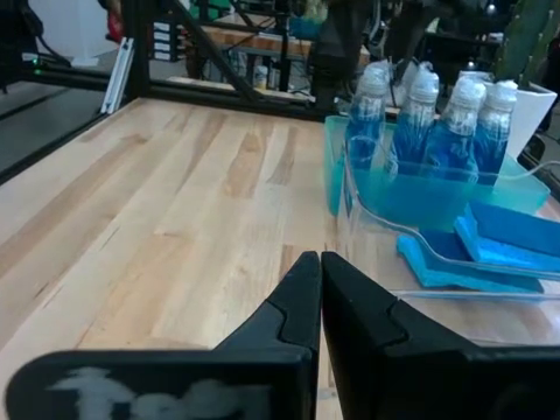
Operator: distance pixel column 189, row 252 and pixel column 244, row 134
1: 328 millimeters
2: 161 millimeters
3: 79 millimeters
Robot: 1: 328 millimeters
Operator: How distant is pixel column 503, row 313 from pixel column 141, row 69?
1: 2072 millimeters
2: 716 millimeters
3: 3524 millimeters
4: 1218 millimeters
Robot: 2: 716 millimeters
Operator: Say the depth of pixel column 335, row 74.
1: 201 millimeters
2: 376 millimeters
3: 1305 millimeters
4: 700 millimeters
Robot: 4: 700 millimeters
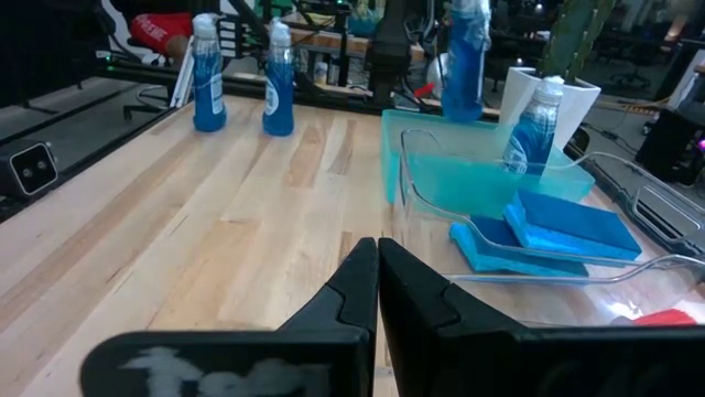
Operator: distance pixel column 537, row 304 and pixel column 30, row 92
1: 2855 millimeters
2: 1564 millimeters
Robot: 1: 2855 millimeters
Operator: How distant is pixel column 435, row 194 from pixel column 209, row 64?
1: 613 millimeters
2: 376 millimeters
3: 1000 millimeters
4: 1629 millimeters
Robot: 2: 376 millimeters
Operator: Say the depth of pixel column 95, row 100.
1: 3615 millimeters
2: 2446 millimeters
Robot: 2: 2446 millimeters
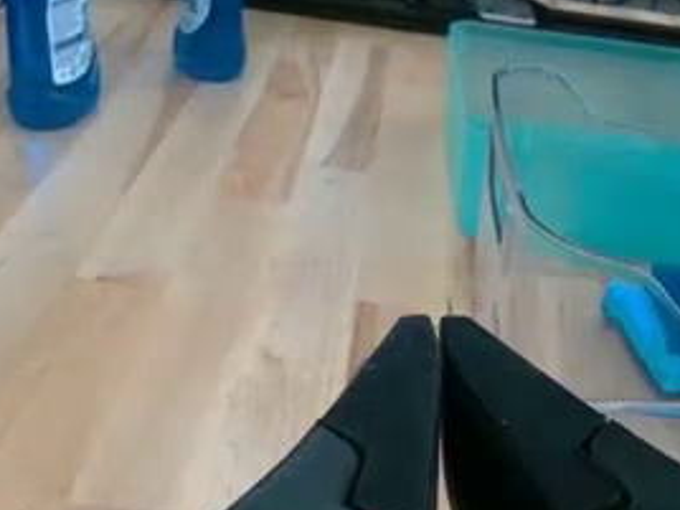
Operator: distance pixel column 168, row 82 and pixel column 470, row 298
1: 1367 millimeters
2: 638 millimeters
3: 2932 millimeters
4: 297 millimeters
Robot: 4: 297 millimeters
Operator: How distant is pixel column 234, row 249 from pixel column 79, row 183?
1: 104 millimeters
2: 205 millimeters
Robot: 1: 104 millimeters
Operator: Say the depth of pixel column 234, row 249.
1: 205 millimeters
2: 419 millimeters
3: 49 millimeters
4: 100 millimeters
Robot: 2: 419 millimeters
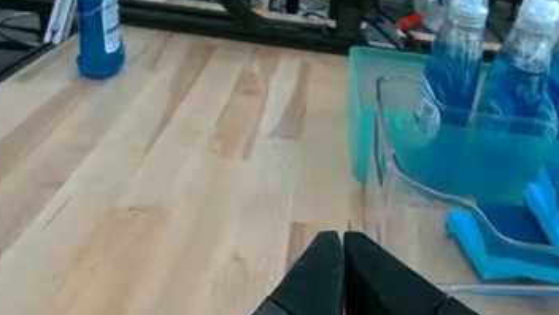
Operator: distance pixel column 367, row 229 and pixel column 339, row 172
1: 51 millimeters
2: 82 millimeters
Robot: 2: 82 millimeters
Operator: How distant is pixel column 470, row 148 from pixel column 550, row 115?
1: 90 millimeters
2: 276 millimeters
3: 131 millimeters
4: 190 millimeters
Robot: 1: 90 millimeters
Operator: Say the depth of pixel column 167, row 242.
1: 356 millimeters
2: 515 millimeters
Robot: 1: 356 millimeters
